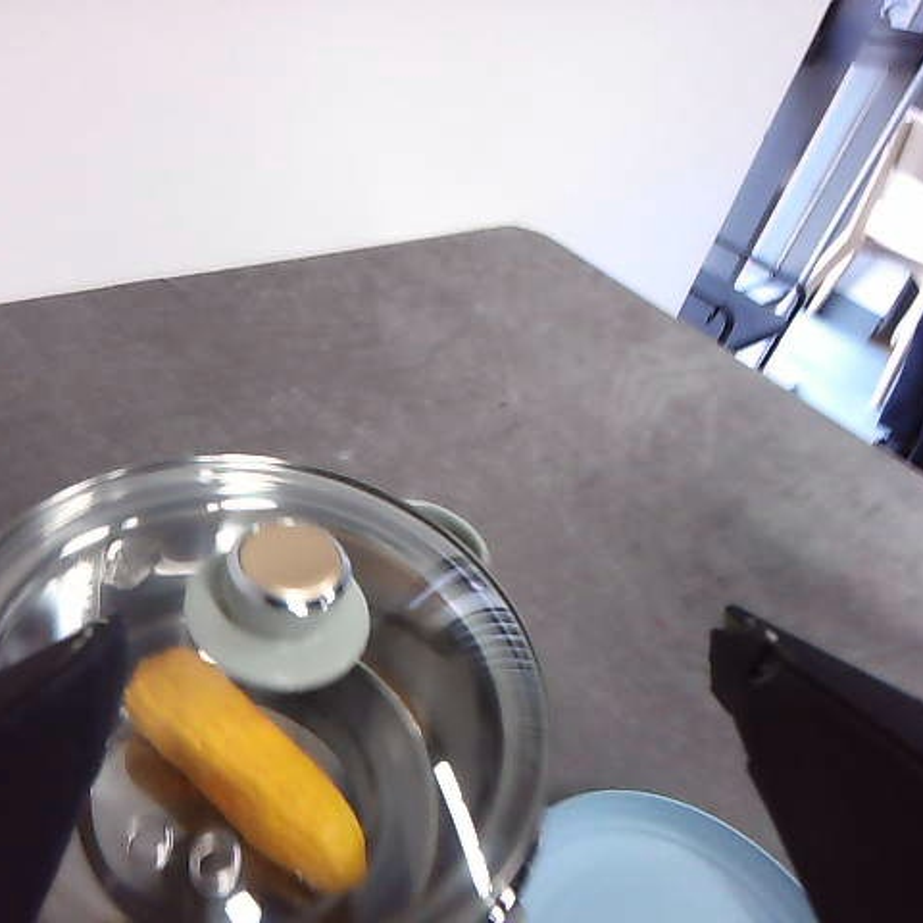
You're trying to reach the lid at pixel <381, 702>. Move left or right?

Left

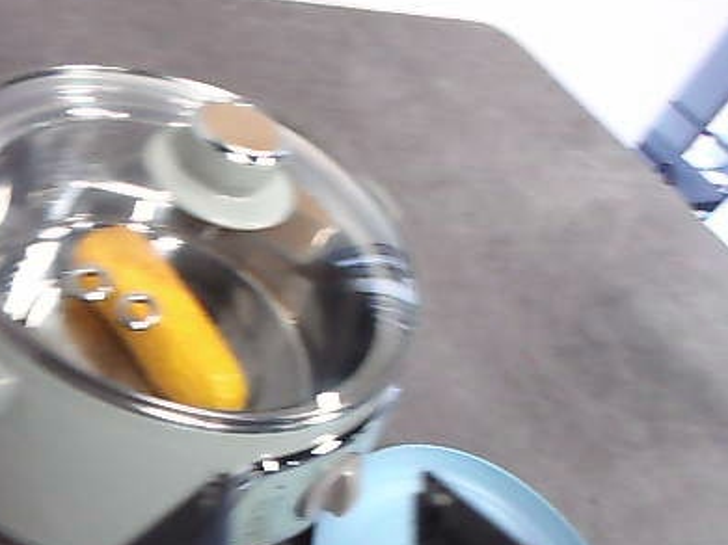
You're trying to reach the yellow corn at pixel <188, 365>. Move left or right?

Left

